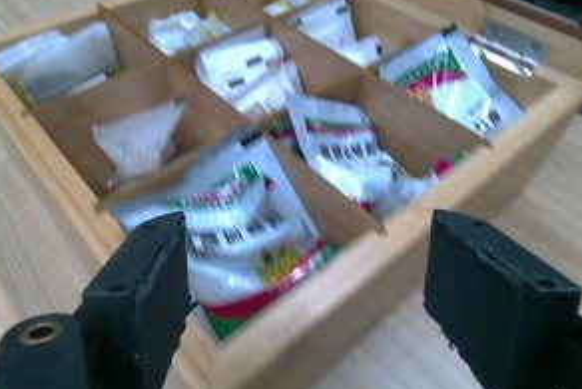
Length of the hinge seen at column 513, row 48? 1.4 in
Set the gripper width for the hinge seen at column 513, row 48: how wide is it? 0.8 in
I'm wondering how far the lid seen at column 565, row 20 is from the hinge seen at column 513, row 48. 1.0 in
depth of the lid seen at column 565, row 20 8.4 in
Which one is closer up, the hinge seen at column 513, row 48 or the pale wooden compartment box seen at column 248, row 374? the pale wooden compartment box
